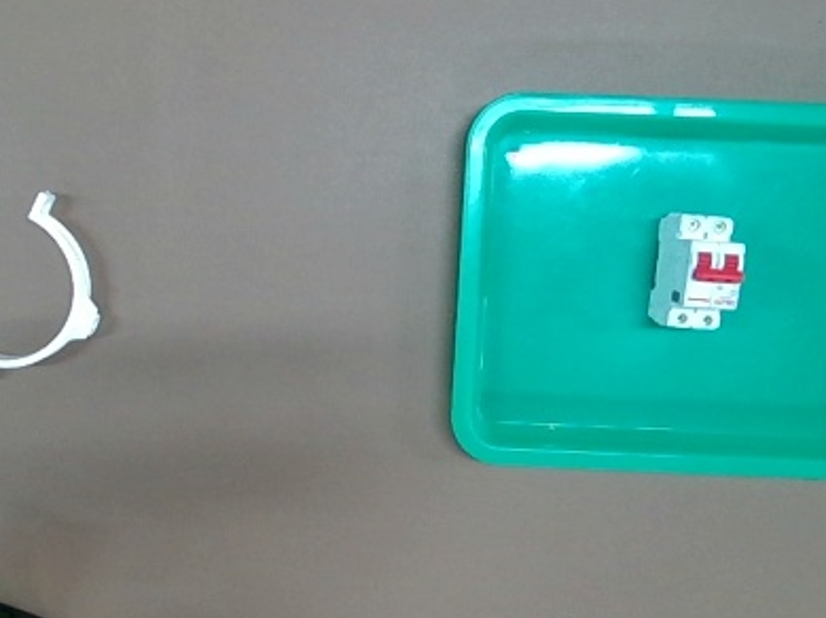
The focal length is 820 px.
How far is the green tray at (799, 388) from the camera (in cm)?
58.2
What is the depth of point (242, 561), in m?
0.649
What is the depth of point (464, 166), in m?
0.594
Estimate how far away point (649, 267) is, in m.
0.600
